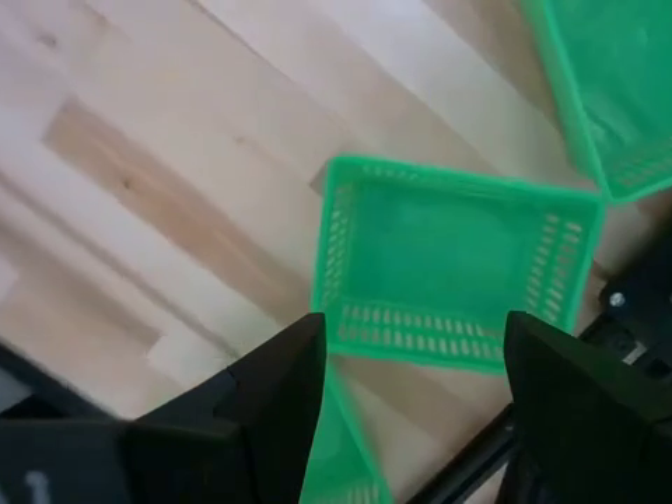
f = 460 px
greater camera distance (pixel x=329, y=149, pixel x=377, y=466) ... pixel x=377, y=466
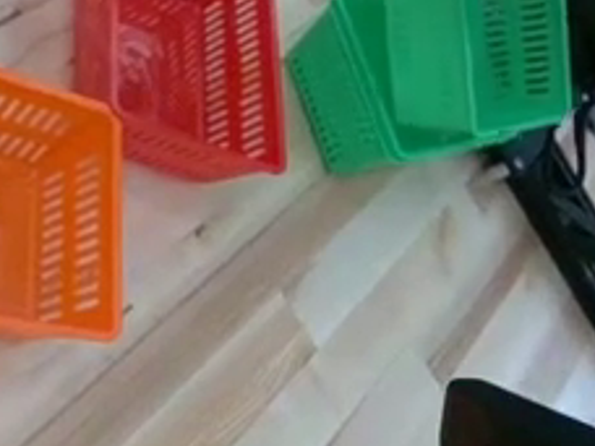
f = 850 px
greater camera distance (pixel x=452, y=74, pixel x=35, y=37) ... pixel x=452, y=74
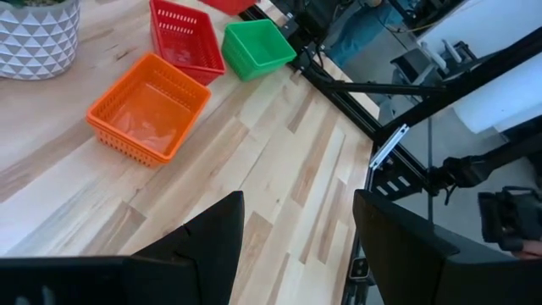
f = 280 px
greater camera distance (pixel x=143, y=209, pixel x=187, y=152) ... pixel x=187, y=152
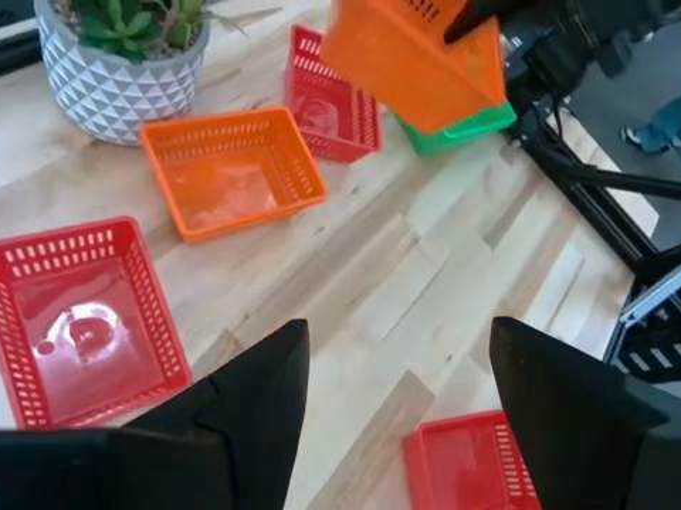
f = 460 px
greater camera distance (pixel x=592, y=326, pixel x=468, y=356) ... pixel x=592, y=326
